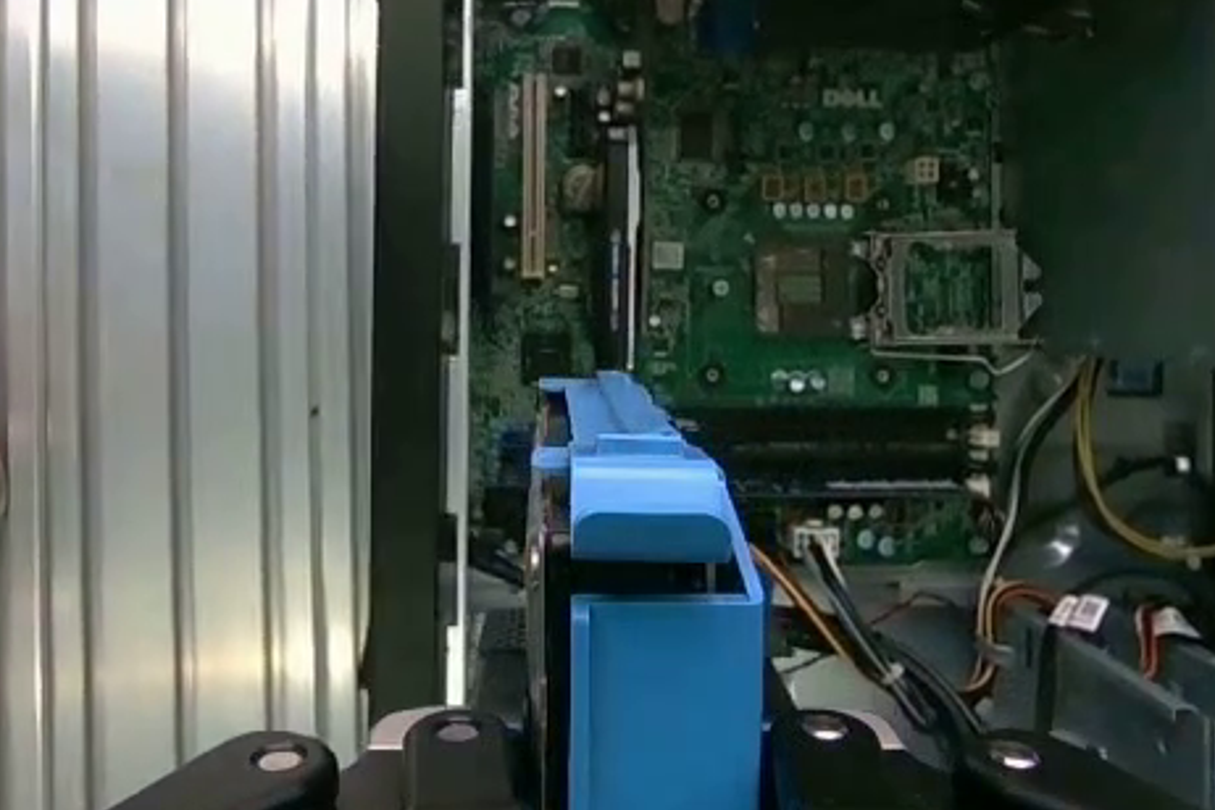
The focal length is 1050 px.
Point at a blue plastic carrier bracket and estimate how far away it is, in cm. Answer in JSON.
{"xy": [669, 656], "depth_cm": 11.0}
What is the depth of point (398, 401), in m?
0.290
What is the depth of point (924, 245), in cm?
45.1
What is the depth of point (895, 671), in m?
0.394
